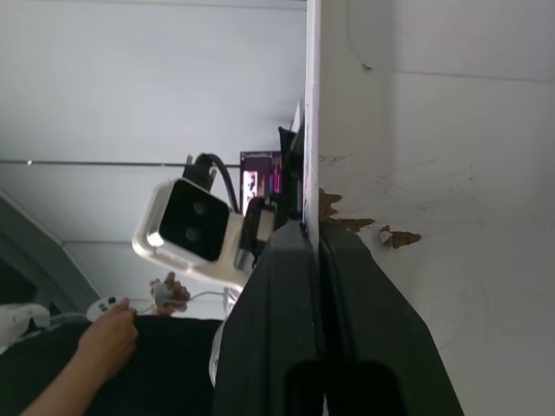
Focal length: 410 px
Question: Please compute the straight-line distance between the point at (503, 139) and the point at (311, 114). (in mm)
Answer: 75 millimeters

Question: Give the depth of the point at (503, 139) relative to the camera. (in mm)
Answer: 128 millimeters

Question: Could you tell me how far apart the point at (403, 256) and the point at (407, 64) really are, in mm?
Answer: 61 millimeters

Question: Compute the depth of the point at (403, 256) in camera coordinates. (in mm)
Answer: 119 millimeters

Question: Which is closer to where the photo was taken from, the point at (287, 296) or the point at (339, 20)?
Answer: the point at (287, 296)

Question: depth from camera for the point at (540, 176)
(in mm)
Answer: 128 millimeters

